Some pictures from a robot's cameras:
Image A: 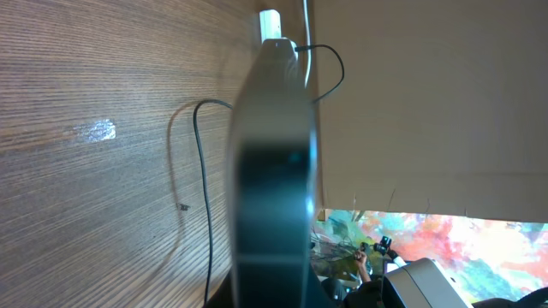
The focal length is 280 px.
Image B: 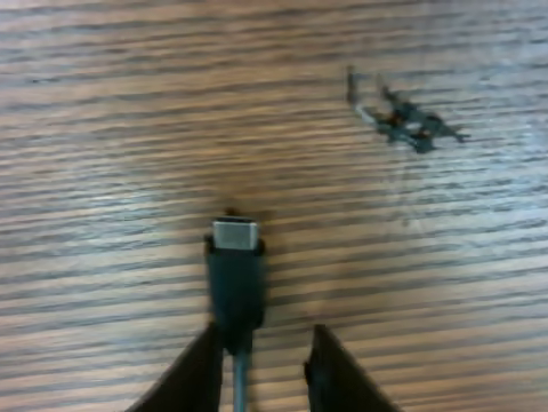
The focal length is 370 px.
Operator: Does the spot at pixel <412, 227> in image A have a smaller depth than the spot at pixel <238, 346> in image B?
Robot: No
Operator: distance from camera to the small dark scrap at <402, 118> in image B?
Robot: Roughly 6.6 cm
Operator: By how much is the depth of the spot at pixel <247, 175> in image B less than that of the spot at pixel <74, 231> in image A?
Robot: 15.2 cm
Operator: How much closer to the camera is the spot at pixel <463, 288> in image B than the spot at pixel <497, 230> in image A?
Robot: 190.4 cm
